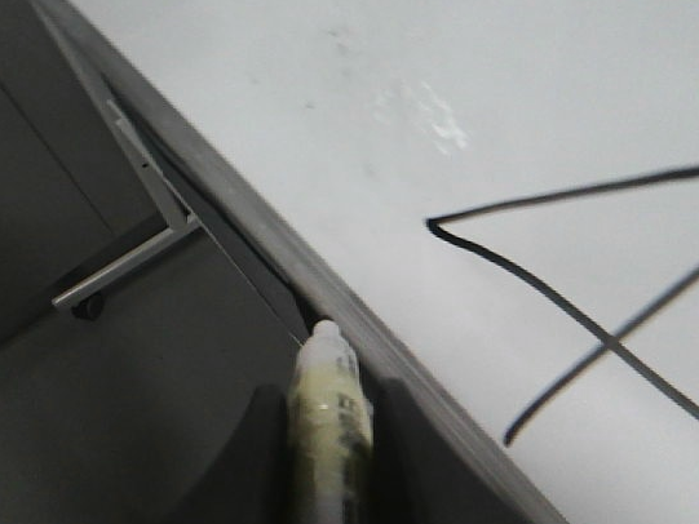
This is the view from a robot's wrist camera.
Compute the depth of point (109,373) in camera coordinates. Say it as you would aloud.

one hundred twenty-six centimetres

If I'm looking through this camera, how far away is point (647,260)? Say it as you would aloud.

twenty-one centimetres

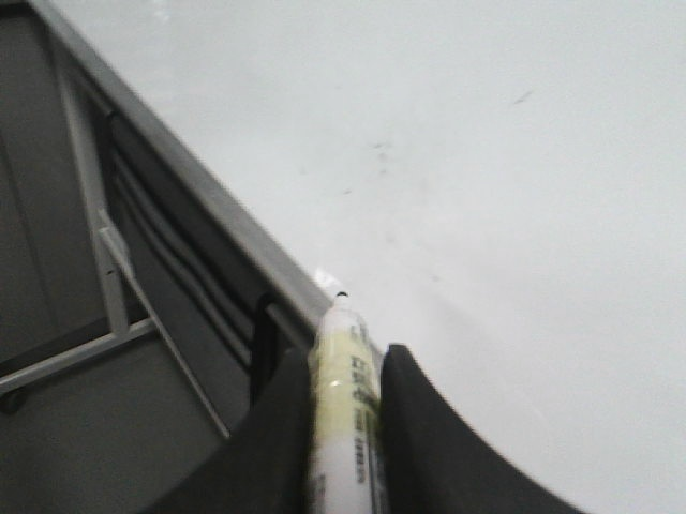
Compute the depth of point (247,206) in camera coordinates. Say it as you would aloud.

thirty-seven centimetres

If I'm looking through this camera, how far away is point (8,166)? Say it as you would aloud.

eighty-seven centimetres

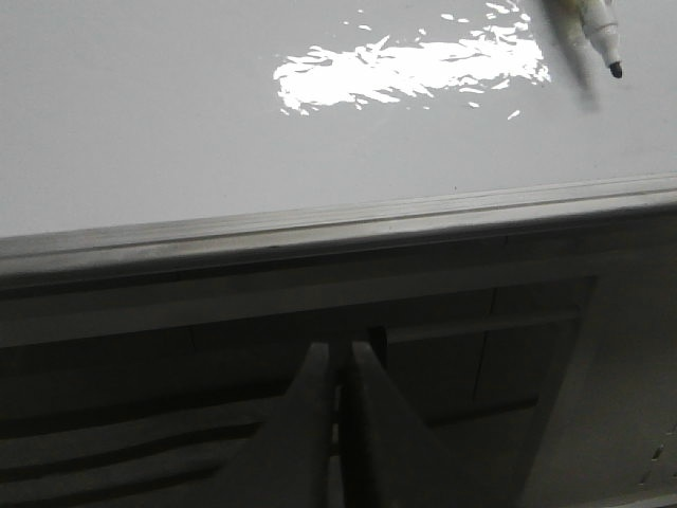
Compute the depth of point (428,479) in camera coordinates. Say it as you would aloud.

seven centimetres

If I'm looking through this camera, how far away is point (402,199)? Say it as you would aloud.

twenty-five centimetres

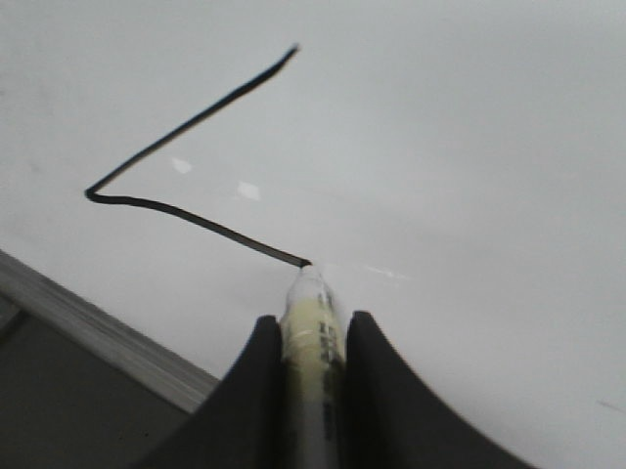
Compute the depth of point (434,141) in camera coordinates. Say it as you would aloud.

sixteen centimetres

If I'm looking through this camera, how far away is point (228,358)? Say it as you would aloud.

eighteen centimetres

